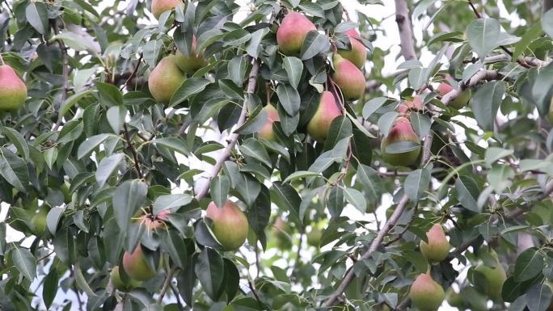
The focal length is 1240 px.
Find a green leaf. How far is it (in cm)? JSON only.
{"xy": [210, 272], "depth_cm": 189.1}
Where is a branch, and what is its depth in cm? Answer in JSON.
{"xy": [232, 136], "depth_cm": 197.9}
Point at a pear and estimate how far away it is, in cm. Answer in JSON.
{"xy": [323, 117], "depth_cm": 202.8}
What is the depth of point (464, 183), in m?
2.076
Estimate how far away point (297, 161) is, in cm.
210.5
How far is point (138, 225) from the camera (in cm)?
178.1
